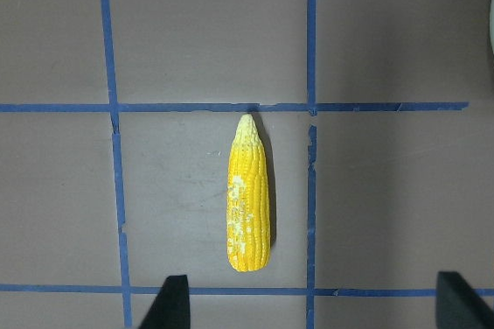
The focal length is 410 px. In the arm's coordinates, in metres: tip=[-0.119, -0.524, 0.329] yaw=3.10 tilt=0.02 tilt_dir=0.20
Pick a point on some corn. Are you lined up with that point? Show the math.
Corn: pixel (247, 182)
Going straight down, the gripper lands at: (295, 153)
Gap right in the picture ≈ -0.055 m
Gap up in the picture ≈ -0.025 m
Picture right, in the arm's axes = (cos(yaw), sin(yaw)) = (cos(3.10), sin(3.10)) = (-0.999, 0.042)
Picture up, in the arm's axes = (-sin(yaw), cos(yaw)) = (-0.042, -0.999)
Move = gap right × picture right + gap up × picture up = -0.055 × (-0.999, 0.042) + (-0.025) × (-0.042, -0.999) = (0.056, 0.023) m
Target = tip + move = (-0.119, -0.524) + (0.056, 0.023) = (-0.063, -0.501) m
Length of the move = √(0.056² + 0.023²) = 0.061 m
Lined up (within 0.02 m)? 0.061 ≥ 0.02, so no
